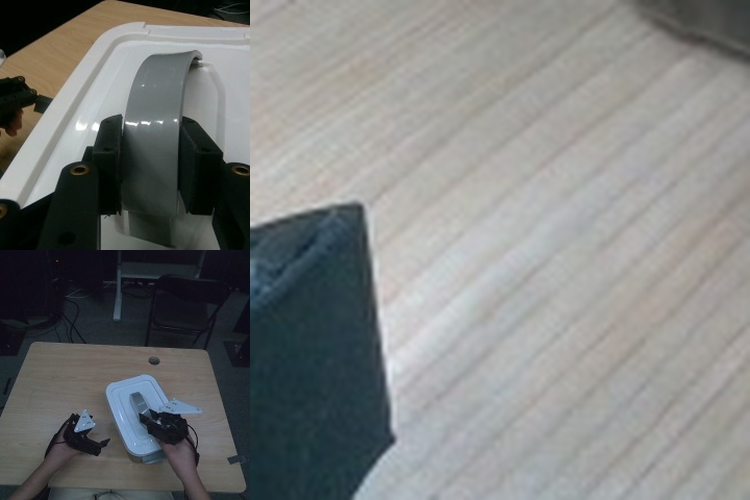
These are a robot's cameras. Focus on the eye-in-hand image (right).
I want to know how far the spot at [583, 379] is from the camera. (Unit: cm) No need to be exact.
Roughly 15 cm from the viewpoint.
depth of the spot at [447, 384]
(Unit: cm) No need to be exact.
The depth is 15 cm.
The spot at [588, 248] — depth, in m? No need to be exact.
Its depth is about 0.16 m.
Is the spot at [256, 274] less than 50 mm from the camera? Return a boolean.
False
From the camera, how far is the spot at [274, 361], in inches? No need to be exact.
3 in.
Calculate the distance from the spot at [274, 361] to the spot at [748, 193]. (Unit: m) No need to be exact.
Around 0.10 m, point to point.
